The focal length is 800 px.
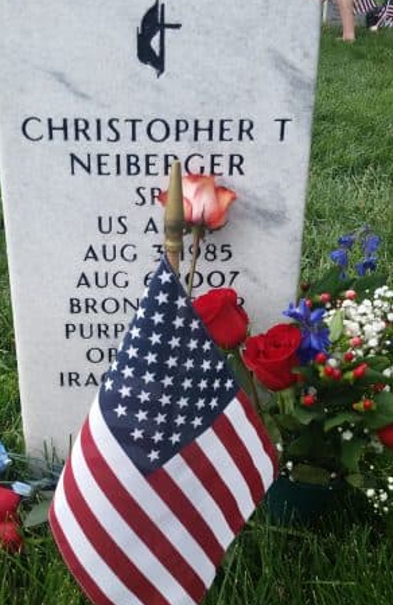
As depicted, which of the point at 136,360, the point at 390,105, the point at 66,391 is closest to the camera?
the point at 136,360

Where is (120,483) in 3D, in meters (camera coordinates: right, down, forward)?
(-0.14, 0.33, 1.45)

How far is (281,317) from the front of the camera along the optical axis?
2.16 meters

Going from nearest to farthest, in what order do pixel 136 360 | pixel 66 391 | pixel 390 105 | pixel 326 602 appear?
pixel 136 360
pixel 326 602
pixel 66 391
pixel 390 105

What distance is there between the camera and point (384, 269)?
3.33 metres

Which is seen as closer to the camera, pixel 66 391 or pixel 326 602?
pixel 326 602

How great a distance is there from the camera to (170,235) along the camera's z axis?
1.53 metres

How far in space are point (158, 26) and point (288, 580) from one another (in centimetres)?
127

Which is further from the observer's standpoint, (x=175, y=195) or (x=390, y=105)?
(x=390, y=105)

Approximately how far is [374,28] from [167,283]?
904cm

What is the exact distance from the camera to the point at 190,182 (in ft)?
5.98

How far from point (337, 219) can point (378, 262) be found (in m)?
0.54

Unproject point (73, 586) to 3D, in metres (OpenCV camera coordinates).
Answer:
(-0.27, 0.63, 1.75)

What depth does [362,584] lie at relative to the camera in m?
1.81

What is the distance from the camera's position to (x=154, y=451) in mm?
1450

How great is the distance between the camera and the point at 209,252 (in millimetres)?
2038

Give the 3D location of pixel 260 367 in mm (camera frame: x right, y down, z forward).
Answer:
(143, 146, 1794)

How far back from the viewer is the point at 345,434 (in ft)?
6.04

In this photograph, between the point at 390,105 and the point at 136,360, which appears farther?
the point at 390,105

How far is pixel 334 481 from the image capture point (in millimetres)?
2007

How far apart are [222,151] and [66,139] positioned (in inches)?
14.3

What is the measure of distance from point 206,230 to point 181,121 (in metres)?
0.26

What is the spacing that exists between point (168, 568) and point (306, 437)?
554mm
